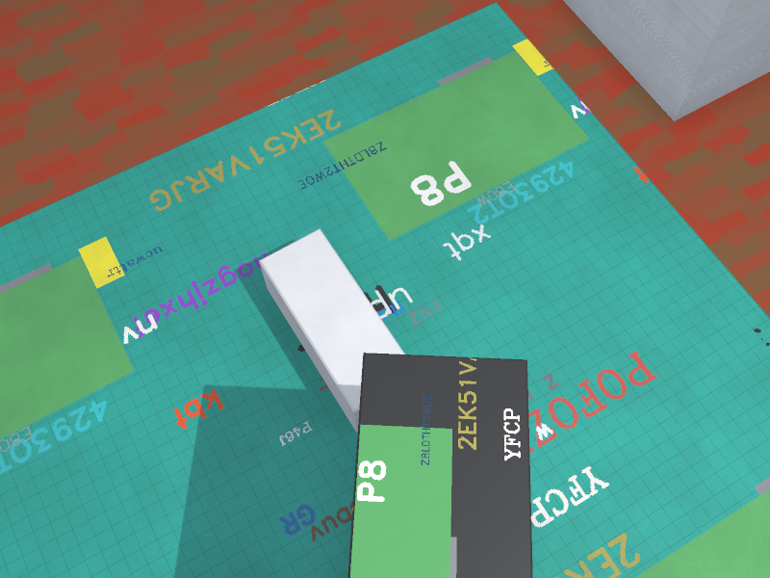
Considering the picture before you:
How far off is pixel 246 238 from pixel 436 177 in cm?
12.8

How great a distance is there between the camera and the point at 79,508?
0.45 meters

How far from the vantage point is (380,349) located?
0.45 meters

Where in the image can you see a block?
(327, 315)

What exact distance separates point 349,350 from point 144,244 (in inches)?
6.42

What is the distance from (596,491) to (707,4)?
0.99m

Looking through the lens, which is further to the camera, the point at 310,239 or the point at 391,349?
the point at 310,239

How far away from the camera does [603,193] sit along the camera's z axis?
21.20 inches

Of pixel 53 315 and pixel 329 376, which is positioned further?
pixel 53 315

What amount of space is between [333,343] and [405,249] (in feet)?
0.32

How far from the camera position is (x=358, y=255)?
520 millimetres

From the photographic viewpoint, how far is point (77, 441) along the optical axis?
470 millimetres

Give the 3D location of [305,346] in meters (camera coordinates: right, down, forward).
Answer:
(-0.045, 0.033, 0.481)

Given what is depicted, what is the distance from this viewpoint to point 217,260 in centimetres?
52.0

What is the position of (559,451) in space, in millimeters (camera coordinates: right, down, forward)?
(96, 89, 464)

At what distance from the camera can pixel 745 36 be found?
4.245 ft

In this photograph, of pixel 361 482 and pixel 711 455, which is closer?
pixel 361 482

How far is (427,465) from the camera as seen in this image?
293 mm
